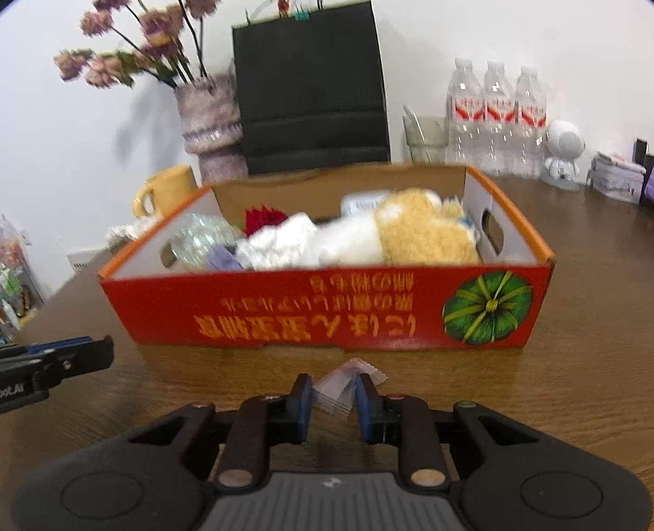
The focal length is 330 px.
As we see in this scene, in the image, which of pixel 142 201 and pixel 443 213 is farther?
pixel 142 201

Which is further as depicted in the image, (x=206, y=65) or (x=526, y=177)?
(x=206, y=65)

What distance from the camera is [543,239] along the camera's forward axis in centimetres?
33.0

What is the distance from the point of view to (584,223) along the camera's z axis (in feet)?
1.20

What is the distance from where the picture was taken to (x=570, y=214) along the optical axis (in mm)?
391

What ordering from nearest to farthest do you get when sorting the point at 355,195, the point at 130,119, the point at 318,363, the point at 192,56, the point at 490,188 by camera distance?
the point at 318,363
the point at 490,188
the point at 355,195
the point at 192,56
the point at 130,119

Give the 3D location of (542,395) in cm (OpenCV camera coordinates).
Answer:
(13.6, 7.8, 16.1)

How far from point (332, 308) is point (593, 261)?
1.021 feet

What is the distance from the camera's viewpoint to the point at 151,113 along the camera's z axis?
2.232 ft

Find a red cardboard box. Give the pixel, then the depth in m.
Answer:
(315,322), 0.207 m

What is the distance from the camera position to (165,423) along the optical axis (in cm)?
7.1

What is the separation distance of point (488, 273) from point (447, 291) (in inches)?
1.03

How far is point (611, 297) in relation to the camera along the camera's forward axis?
22.6 cm

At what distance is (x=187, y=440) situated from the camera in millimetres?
64

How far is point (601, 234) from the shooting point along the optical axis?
33.4 cm

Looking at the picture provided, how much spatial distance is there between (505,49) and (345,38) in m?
0.31

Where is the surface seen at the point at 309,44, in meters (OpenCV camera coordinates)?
(-0.031, -0.369, 0.452)

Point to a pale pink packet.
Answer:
(339, 388)

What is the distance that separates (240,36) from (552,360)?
2.064 feet
